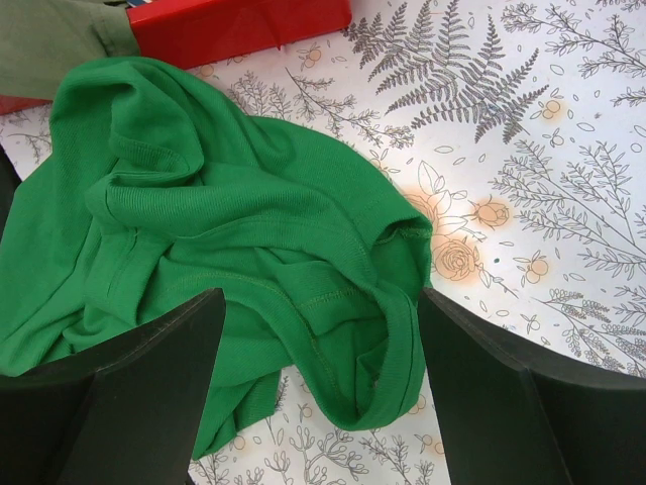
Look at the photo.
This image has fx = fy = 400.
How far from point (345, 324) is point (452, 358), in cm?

Approximately 14.6 centimetres.

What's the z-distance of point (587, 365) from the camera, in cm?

The depth is 7.8 centimetres.

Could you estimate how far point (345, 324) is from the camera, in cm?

Its depth is about 25.2 centimetres.

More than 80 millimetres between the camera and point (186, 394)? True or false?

True.

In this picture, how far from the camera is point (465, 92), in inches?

Roughly 11.0 inches from the viewpoint.

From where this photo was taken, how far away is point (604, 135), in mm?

Roughly 254 millimetres.

